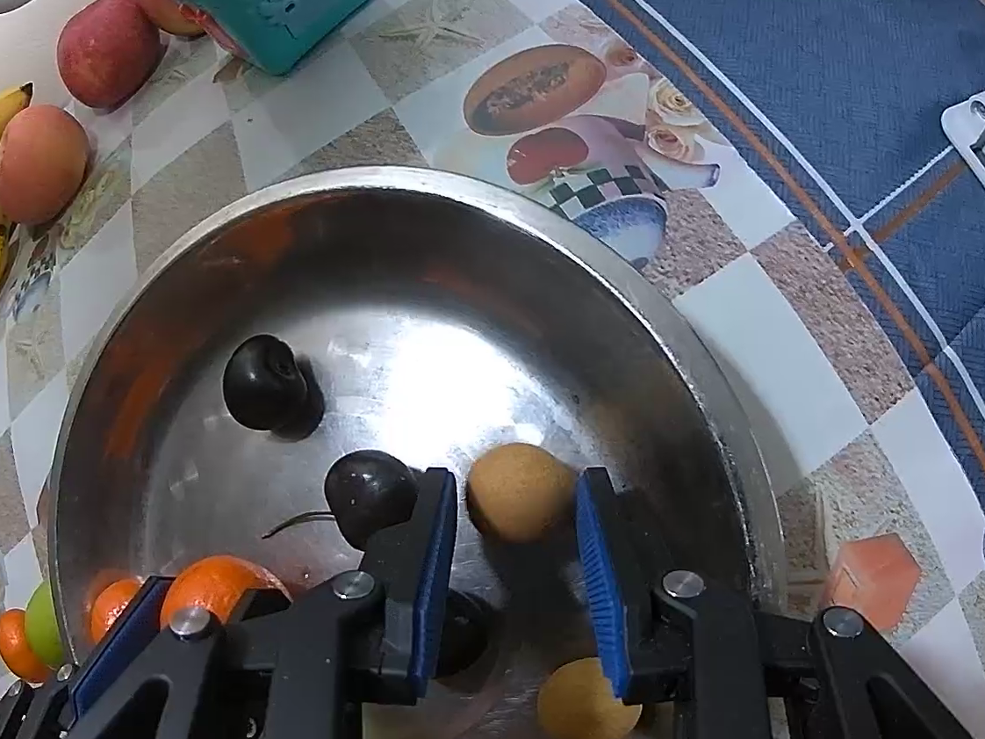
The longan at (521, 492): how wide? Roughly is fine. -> Looks like 2 centimeters.
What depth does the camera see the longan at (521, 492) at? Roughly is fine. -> Estimated at 11 centimeters.
